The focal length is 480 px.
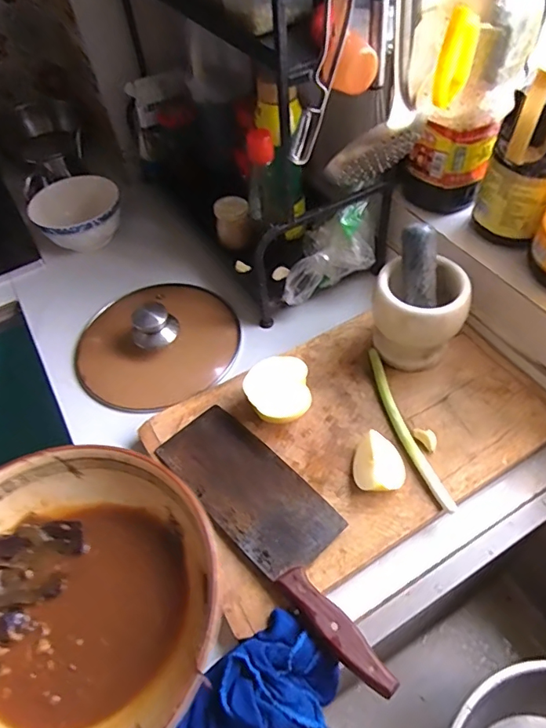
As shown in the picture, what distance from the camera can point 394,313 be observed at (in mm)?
572

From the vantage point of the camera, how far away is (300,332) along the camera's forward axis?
752 mm

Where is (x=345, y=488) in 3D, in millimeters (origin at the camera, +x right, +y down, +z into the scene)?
(82, 141, 546)

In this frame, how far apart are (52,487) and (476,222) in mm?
604

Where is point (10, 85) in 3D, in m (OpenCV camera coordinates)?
(-0.598, -0.636, 1.095)

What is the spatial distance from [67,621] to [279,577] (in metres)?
0.200

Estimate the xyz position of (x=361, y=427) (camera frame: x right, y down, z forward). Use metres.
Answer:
(0.109, 0.078, 0.593)

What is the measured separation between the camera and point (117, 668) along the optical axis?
330mm

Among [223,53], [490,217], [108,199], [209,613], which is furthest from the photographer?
[108,199]

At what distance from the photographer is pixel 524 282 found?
24.68 inches

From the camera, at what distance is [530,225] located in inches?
23.81

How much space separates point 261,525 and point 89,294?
512 mm

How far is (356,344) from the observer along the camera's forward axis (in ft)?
2.202

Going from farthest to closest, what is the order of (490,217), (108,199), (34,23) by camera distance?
(34,23), (108,199), (490,217)

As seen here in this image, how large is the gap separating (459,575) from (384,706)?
0.239 metres

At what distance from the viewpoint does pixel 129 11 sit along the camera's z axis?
84.0cm

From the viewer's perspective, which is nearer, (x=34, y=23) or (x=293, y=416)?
(x=293, y=416)

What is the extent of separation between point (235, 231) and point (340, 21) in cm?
34.5

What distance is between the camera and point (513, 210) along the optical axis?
0.600 metres

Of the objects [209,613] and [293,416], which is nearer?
[209,613]

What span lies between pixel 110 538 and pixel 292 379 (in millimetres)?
276

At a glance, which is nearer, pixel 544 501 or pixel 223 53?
pixel 544 501

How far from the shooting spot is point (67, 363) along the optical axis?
28.57 inches
